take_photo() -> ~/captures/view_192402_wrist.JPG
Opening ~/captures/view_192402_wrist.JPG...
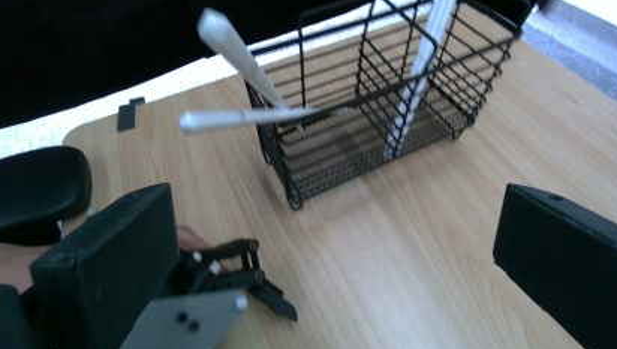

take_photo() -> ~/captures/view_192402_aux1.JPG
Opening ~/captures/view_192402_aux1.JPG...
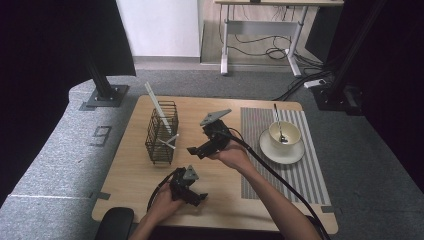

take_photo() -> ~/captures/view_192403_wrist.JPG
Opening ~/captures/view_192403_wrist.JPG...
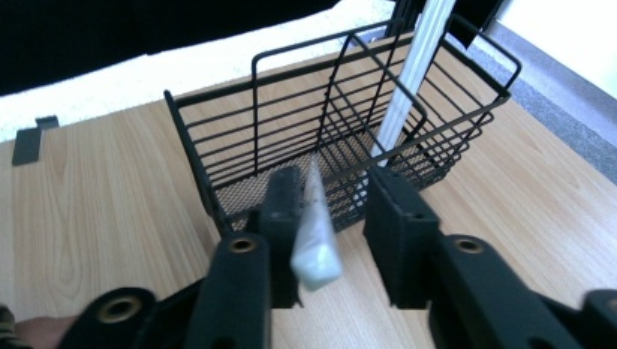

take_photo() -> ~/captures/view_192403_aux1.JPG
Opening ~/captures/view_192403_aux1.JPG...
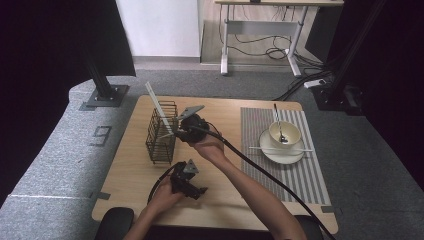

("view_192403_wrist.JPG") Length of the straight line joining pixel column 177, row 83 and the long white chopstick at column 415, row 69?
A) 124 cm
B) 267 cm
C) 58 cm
A
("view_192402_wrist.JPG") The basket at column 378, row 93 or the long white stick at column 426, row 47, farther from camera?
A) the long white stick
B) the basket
A
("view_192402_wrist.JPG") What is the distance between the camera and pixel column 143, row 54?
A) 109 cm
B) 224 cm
A
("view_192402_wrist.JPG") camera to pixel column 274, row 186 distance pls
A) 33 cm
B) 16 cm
A
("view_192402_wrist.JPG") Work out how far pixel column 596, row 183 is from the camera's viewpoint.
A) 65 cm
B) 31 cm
B
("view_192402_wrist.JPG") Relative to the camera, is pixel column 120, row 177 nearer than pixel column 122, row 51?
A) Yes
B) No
A
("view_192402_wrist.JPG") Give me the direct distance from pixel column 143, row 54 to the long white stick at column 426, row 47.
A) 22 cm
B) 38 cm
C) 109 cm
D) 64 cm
C
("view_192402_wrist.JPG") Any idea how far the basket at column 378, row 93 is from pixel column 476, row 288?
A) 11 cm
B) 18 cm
B
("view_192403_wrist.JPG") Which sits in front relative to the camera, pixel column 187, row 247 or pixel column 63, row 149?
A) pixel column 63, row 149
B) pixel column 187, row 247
B
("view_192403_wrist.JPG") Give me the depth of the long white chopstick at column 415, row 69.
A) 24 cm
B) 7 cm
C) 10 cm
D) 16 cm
A
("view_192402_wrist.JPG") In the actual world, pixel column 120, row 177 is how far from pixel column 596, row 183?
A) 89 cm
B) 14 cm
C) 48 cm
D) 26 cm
C
